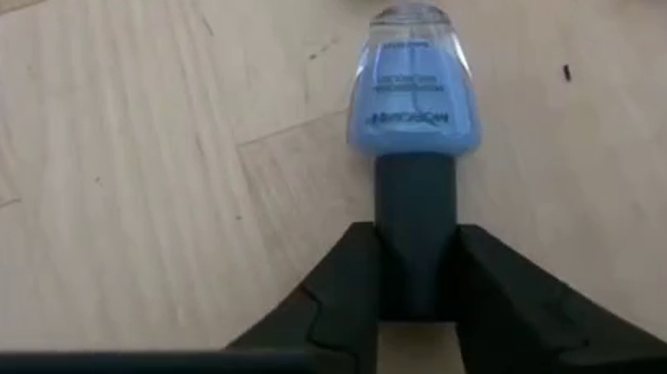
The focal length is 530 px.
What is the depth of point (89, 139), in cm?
10.5
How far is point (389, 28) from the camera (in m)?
0.106
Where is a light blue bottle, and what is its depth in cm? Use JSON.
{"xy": [412, 103], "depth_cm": 10.0}
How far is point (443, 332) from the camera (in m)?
0.100
